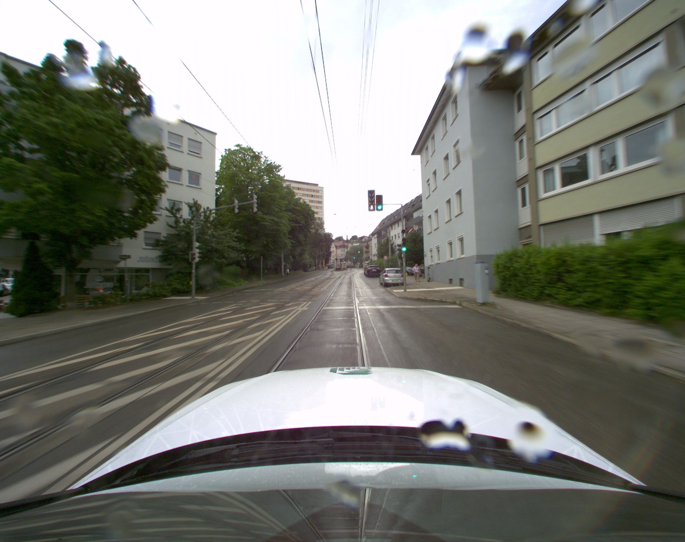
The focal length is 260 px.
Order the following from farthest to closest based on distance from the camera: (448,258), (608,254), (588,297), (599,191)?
(448,258) > (599,191) > (588,297) > (608,254)

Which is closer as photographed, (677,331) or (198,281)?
(677,331)

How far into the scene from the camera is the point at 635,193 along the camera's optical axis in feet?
30.0

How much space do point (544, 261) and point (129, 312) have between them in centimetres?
1793

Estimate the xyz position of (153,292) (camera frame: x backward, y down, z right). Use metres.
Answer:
(-16.56, 1.45, -12.53)

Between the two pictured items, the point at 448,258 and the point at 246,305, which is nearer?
the point at 246,305

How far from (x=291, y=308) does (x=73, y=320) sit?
8937 millimetres

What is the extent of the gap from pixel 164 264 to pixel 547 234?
25083 mm

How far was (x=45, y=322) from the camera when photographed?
10485 mm

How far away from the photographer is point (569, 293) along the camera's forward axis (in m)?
8.37

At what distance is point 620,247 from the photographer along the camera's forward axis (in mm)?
7101

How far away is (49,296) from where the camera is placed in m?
13.8

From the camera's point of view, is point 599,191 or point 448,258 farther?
point 448,258

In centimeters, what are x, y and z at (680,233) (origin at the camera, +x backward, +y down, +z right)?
(-663, -91, 863)

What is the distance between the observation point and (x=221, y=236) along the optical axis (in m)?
20.6

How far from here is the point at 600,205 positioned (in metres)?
10.1

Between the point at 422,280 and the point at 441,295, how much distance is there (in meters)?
11.6

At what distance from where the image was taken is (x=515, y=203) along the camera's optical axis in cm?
1487

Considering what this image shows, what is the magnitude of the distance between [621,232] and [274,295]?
681 inches

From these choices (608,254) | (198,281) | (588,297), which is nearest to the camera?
(608,254)

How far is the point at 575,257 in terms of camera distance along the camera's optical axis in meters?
7.99

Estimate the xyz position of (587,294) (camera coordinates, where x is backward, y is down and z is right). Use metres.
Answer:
(-7.65, 0.72, 7.18)

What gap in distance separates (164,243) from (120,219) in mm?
7673
